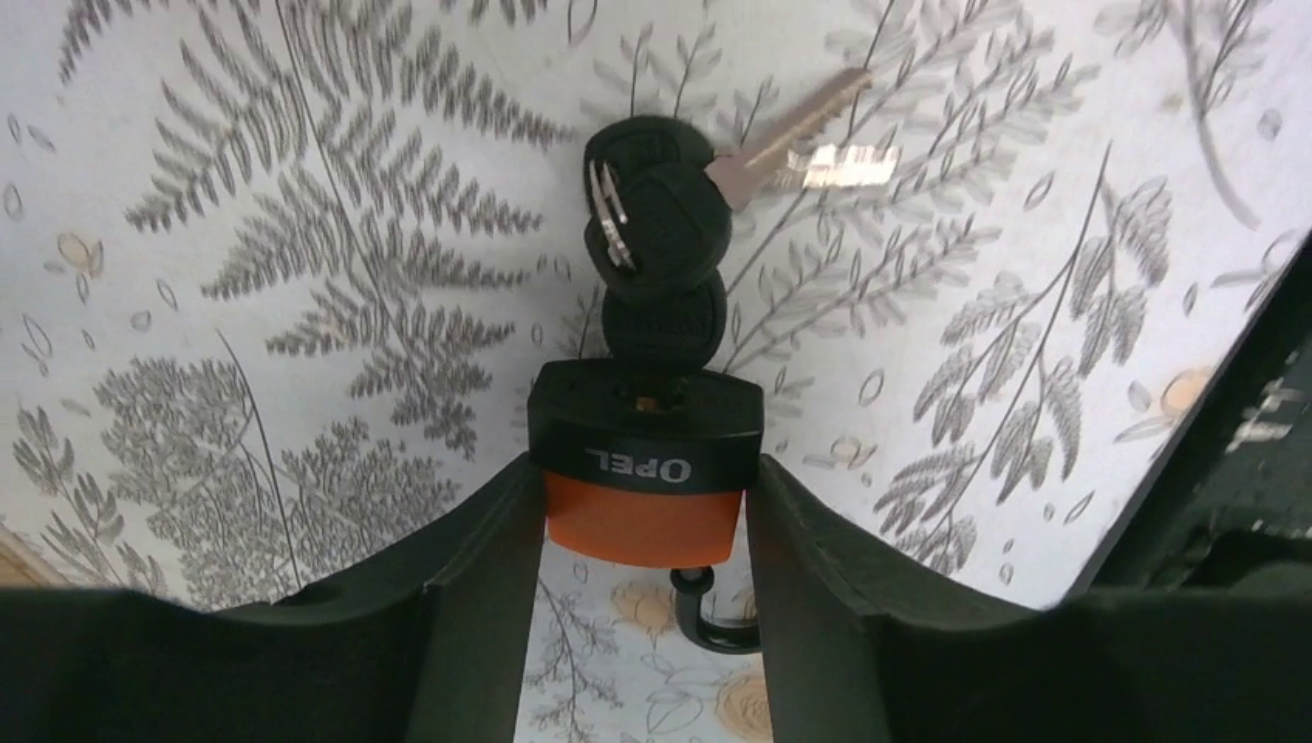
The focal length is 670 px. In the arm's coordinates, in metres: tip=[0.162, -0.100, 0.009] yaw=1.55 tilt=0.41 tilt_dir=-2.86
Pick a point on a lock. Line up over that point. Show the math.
Lock: pixel (645, 441)
Spot straight below the gripper: (649, 462)
Offset right in the picture ≈ 0.002 m
Offset up in the picture ≈ 0.017 m
Picture right, in the arm's axes = (cos(yaw), sin(yaw)) = (cos(1.55), sin(1.55)) = (0.021, 1.000)
Picture up, in the arm's axes = (-sin(yaw), cos(yaw)) = (-1.000, 0.021)
Move = offset right * picture right + offset up * picture up = 0.002 * (0.021, 1.000) + 0.017 * (-1.000, 0.021) = (-0.017, 0.002) m
Goal = tip + move = (0.162, -0.100) + (-0.017, 0.002) = (0.145, -0.098) m
Distance to move = sqrt((-0.017)^2 + 0.002^2) = 0.017 m
Lined up before the move (within 0.02 m)? 0.017 < 0.02, so yes
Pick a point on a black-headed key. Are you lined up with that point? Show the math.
Black-headed key: pixel (662, 318)
Spot straight below the gripper: (649, 462)
Offset right in the picture ≈ 0.003 m
Offset up in the picture ≈ 0.038 m
Picture right, in the arm's axes = (cos(yaw), sin(yaw)) = (cos(1.55), sin(1.55)) = (0.021, 1.000)
Picture up, in the arm's axes = (-sin(yaw), cos(yaw)) = (-1.000, 0.021)
Move = offset right * picture right + offset up * picture up = 0.003 * (0.021, 1.000) + 0.038 * (-1.000, 0.021) = (-0.038, 0.004) m
Goal = tip + move = (0.162, -0.100) + (-0.038, 0.004) = (0.124, -0.096) m
Distance to move = sqrt((-0.038)^2 + 0.004^2) = 0.038 m
Lined up (within 0.02 m)? 0.038 >= 0.02, so no
